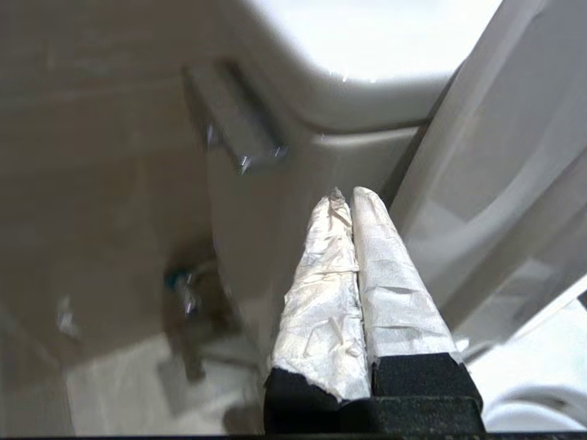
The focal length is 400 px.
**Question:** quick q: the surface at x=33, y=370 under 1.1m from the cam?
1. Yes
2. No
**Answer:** 1

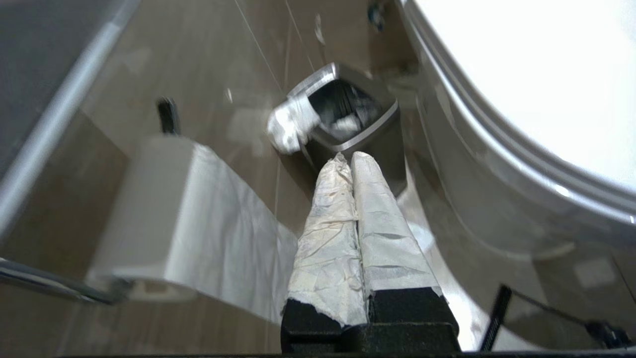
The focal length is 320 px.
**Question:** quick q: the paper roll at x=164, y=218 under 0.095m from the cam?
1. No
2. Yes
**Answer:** 1

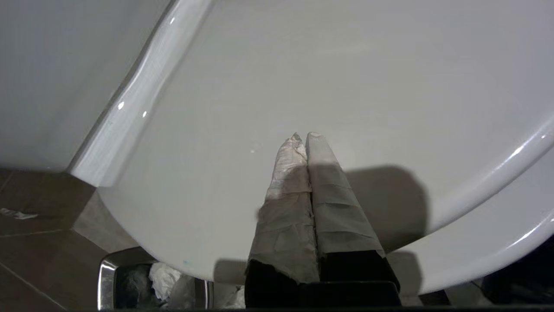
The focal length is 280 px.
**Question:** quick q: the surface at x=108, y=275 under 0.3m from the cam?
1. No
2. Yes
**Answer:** 1

